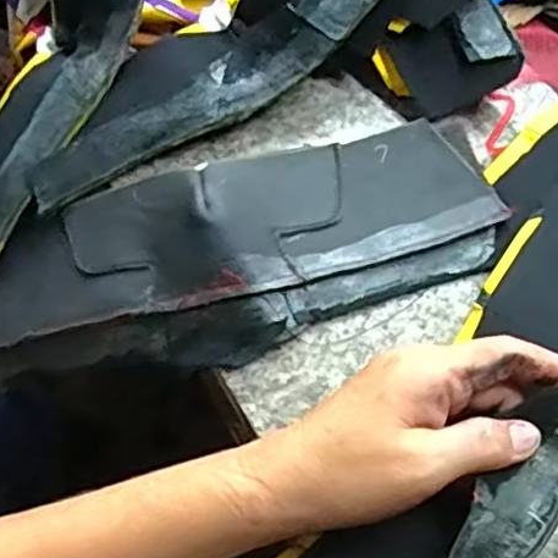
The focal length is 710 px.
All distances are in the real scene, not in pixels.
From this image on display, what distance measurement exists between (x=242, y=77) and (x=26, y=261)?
165mm

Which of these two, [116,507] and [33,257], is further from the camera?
[33,257]

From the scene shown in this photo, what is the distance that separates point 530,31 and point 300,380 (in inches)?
12.27

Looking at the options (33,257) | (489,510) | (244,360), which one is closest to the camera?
(489,510)

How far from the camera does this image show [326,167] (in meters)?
0.412

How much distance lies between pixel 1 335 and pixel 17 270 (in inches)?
1.52

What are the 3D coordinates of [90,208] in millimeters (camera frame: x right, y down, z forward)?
(-106, -39, 406)

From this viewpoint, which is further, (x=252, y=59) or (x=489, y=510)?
(x=252, y=59)

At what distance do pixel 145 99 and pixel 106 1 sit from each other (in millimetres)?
73

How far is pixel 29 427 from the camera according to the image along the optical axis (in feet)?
1.704

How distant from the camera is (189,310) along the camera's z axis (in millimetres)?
363

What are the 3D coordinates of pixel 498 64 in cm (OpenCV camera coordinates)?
(12.9, -12.5, 43.6)

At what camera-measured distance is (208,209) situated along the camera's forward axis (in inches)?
14.38

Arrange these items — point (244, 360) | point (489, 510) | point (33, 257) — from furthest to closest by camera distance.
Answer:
point (33, 257)
point (244, 360)
point (489, 510)

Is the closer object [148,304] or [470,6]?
[148,304]

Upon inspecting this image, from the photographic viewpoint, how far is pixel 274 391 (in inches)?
13.78

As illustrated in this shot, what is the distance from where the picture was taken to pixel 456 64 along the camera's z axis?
442mm

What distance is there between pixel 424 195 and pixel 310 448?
0.185 meters

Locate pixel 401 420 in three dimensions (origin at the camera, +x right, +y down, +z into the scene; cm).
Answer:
(4.7, 5.5, 27.0)

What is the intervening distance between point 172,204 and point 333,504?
7.32 inches

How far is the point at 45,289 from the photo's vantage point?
399 millimetres

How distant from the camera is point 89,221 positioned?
1.323 feet

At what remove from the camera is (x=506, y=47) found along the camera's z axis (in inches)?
17.12
